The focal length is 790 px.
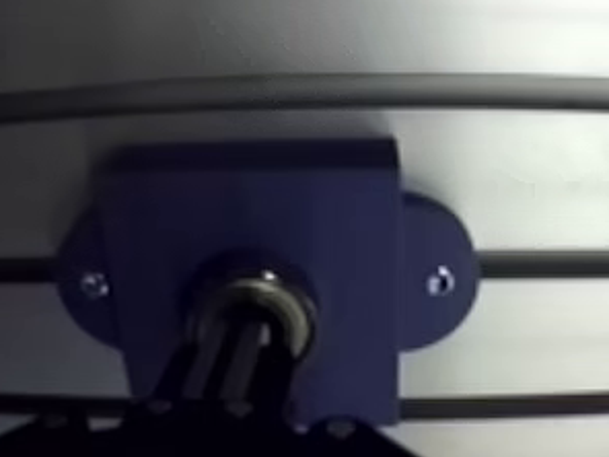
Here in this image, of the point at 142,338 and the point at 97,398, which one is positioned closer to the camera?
the point at 142,338

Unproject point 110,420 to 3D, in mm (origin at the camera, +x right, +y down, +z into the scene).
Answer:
(-65, 63, 251)

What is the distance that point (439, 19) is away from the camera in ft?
0.631

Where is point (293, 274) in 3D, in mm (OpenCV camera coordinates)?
(-3, 11, 191)

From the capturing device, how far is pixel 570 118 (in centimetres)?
20.0

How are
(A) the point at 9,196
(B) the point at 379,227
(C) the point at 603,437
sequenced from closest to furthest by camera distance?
1. (B) the point at 379,227
2. (A) the point at 9,196
3. (C) the point at 603,437

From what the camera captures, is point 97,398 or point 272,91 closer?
point 272,91

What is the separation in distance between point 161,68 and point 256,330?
0.076 m

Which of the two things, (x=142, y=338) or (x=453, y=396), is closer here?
(x=142, y=338)

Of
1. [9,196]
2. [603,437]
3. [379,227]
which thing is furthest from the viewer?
[603,437]

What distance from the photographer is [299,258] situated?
194 millimetres

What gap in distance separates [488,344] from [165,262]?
0.099m

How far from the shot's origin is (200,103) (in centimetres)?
21.0

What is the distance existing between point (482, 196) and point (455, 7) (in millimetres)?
52

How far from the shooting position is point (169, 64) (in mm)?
202

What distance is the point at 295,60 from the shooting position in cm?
19.9

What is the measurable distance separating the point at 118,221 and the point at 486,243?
10.0cm

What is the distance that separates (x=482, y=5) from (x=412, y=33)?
19mm

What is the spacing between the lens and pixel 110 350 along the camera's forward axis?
24.1 cm

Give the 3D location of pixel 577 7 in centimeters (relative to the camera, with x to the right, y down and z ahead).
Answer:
(6.8, -5.7, 18.8)

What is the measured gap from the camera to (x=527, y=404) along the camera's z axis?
0.242 metres

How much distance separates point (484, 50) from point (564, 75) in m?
0.022

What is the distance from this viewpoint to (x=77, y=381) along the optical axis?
246 mm
